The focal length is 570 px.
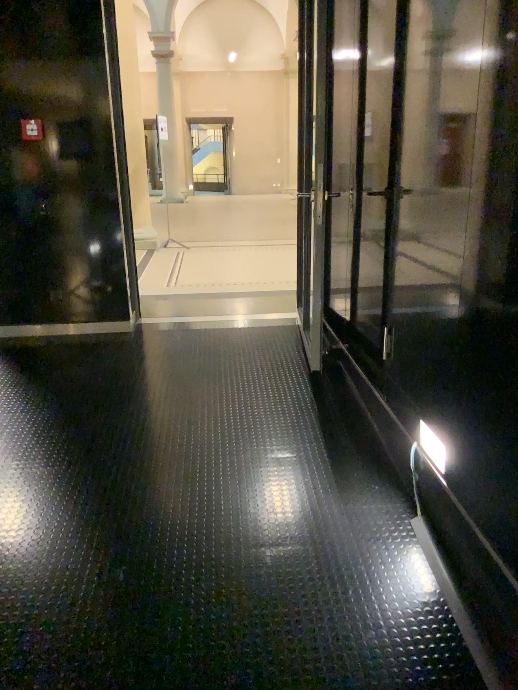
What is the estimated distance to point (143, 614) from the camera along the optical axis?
1.85 meters

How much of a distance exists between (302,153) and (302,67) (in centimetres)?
52

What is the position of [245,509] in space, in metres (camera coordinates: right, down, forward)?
(-0.05, 0.71, 2.36)

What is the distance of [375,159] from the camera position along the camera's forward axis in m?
3.57

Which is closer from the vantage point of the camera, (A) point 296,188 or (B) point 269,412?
(B) point 269,412

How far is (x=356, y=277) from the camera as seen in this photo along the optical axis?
3.85 meters

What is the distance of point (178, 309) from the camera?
483cm

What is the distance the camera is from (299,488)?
2.49 metres

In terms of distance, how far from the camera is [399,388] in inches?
100

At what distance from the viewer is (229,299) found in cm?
495

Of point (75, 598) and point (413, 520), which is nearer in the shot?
point (75, 598)

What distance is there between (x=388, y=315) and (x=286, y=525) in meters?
1.07

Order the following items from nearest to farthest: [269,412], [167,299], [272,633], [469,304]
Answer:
[272,633] → [469,304] → [269,412] → [167,299]

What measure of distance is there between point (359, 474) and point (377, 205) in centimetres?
184

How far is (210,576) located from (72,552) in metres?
0.54

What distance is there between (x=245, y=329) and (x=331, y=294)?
0.78m

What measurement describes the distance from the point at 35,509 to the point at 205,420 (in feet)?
3.19

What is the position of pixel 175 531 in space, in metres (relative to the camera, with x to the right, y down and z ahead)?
(-0.32, 0.76, 2.25)

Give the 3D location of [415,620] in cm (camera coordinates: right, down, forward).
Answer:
(50, 90, 183)

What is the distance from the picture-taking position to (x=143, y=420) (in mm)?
3076

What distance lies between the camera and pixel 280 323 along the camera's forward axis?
14.9 ft

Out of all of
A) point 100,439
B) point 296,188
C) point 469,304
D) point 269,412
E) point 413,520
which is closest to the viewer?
point 469,304

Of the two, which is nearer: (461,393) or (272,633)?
(272,633)
